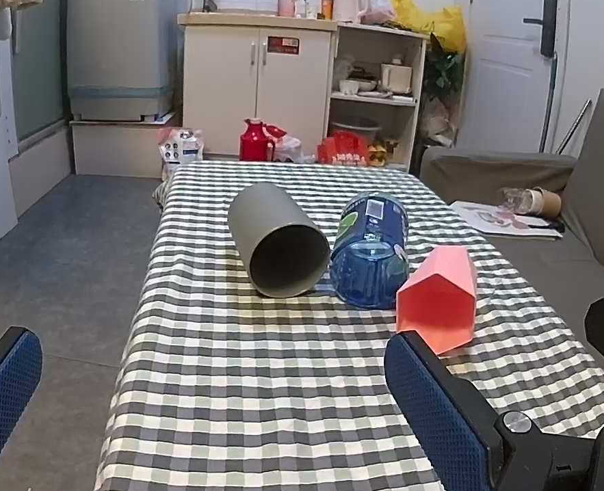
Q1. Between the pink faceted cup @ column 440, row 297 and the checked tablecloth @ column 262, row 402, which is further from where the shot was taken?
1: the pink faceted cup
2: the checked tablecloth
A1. 1: the pink faceted cup

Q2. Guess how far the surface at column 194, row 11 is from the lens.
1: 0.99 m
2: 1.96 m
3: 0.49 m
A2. 2: 1.96 m

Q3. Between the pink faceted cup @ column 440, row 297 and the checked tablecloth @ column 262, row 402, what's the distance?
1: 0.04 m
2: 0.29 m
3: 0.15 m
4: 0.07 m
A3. 3: 0.15 m

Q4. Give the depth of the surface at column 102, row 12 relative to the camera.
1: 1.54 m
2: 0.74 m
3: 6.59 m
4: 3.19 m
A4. 1: 1.54 m

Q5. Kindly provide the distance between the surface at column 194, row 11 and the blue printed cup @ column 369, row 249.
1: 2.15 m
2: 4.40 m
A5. 1: 2.15 m

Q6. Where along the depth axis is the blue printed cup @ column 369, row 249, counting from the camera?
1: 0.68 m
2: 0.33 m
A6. 2: 0.33 m

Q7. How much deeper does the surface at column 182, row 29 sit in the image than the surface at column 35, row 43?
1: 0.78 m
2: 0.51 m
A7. 2: 0.51 m

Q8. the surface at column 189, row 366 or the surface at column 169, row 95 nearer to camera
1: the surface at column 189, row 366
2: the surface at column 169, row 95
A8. 1: the surface at column 189, row 366

